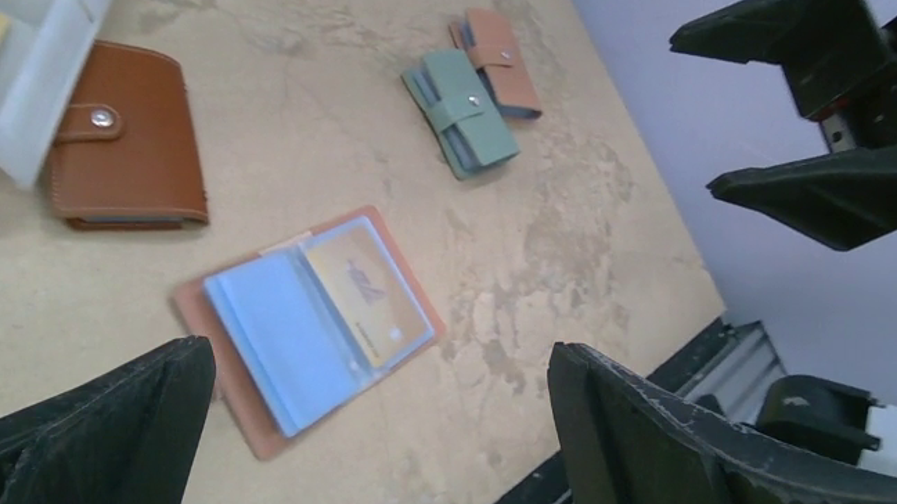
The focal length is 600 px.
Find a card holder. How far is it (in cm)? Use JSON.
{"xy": [443, 83], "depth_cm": 48.9}
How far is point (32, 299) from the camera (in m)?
0.280
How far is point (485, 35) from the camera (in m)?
0.555
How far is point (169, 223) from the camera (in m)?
0.331
